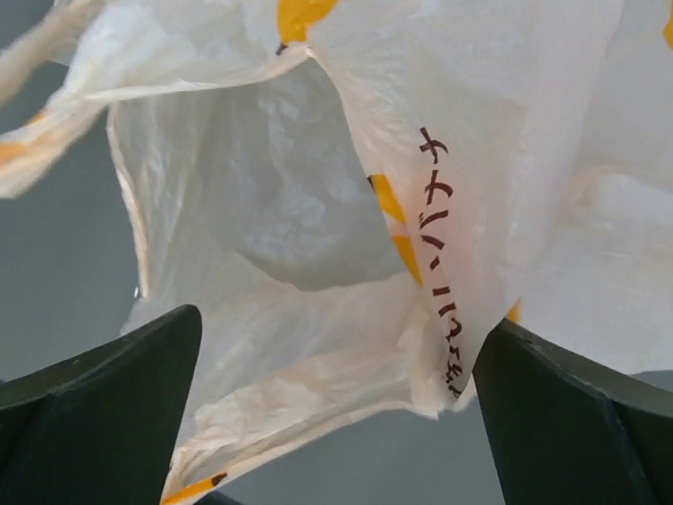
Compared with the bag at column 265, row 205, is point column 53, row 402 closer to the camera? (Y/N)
Y.
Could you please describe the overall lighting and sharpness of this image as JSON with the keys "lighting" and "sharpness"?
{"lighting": "soft and fairly dim", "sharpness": "slightly soft"}
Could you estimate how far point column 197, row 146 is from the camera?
About 29.0 cm.
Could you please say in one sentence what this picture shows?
A crumpled, translucent whitish plastic bag with yellow-orange printed shapes and dark Japanese-style lettering is seen between two black gripper fingers, against a plain grey background.
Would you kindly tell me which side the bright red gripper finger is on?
There is no bright red gripper finger; the ones at the left and right edges are both black.
